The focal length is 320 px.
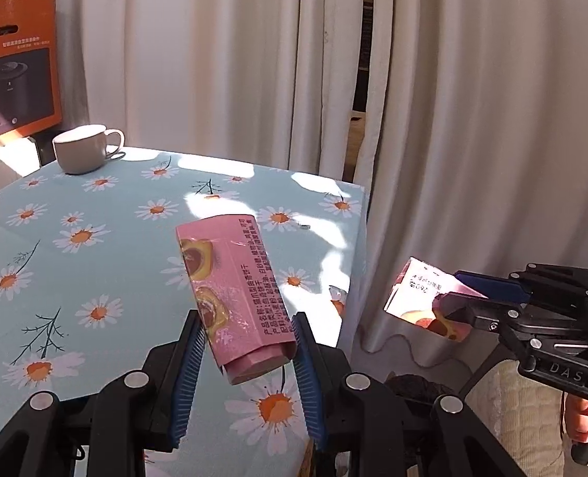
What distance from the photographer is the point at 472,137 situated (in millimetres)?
731

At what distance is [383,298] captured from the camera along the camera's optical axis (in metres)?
1.01

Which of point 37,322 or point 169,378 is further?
point 37,322

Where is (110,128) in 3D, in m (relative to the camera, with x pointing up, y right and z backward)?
(0.403, -0.646, -0.964)

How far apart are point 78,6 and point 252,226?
4.152 ft

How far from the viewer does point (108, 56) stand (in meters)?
0.82

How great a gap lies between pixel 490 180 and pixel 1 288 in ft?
3.31

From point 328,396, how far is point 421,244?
2.917ft

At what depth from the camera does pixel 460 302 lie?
17.6 cm

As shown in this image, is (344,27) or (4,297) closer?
(4,297)

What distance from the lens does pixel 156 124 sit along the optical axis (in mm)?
906

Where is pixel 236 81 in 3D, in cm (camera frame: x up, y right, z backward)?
(42.1, -14.2, -77.8)

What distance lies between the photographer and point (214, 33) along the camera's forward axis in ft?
2.28

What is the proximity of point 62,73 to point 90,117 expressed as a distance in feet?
0.80

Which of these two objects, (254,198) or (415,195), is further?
(415,195)

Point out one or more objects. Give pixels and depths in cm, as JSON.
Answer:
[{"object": "pink printed carton", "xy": [233, 288], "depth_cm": 10.5}]

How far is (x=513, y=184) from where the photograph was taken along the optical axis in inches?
27.66

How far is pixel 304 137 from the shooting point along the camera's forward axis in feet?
2.53
